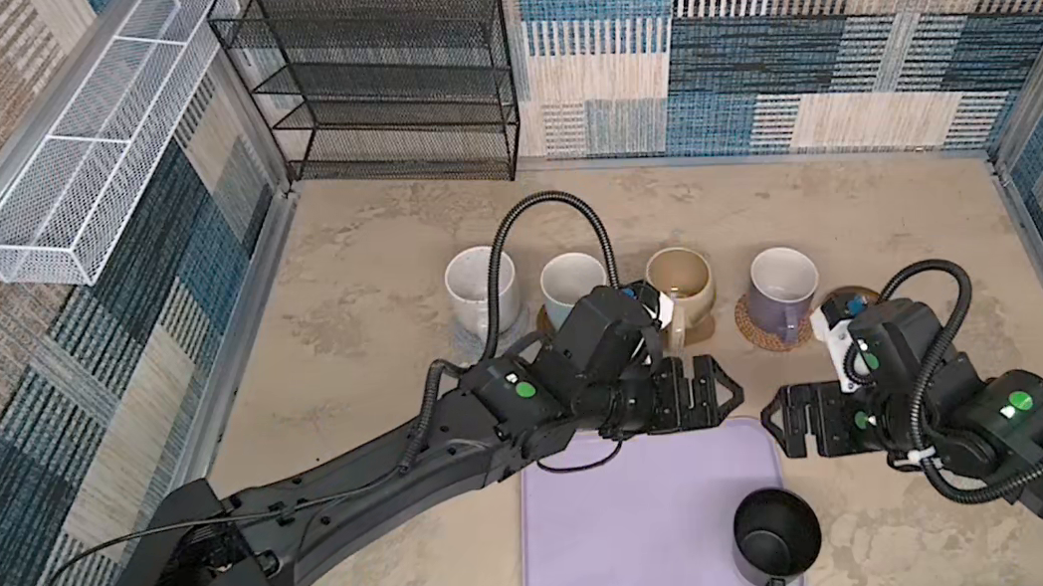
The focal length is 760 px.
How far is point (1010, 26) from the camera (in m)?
1.084
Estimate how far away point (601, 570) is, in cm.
82.1
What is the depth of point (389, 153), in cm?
124.2
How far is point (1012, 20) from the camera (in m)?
1.076
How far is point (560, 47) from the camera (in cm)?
110.5
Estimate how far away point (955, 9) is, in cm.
106.5
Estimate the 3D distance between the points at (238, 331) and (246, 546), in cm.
74.2
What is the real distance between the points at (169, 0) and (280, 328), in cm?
44.3
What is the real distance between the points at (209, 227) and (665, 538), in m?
0.750
